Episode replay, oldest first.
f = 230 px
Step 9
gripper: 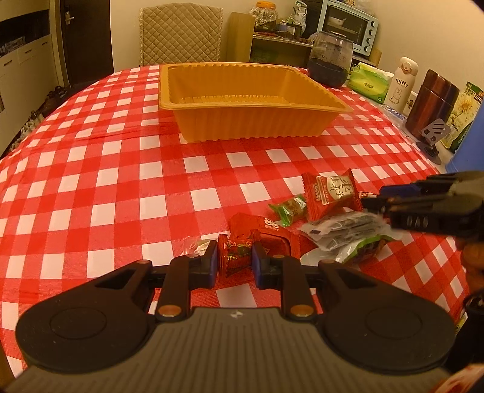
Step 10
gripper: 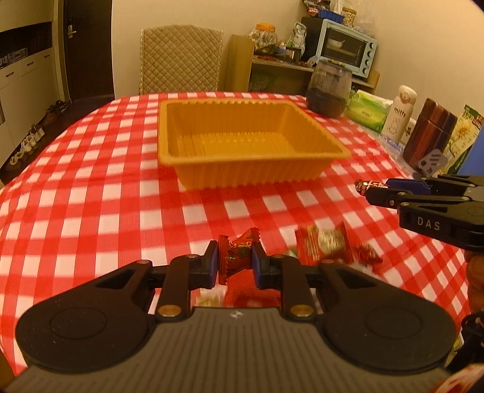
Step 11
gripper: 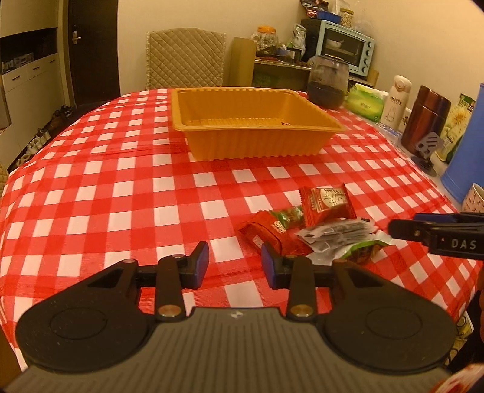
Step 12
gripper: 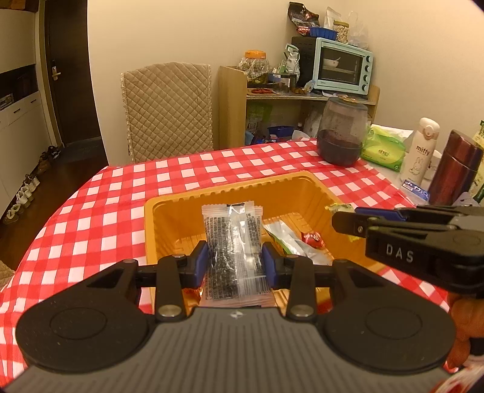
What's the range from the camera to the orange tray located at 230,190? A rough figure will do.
329 millimeters
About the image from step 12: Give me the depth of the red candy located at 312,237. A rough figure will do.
311 millimeters
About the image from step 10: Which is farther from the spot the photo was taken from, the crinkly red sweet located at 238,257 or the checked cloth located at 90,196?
The checked cloth
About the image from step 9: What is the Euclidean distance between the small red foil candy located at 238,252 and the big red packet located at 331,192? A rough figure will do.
123 millimeters
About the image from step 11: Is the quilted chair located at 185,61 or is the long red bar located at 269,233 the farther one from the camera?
The quilted chair
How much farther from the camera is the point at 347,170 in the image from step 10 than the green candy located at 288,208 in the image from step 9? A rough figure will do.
180 millimeters
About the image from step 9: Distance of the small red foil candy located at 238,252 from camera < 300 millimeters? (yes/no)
Yes
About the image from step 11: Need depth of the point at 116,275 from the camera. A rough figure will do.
79 millimeters
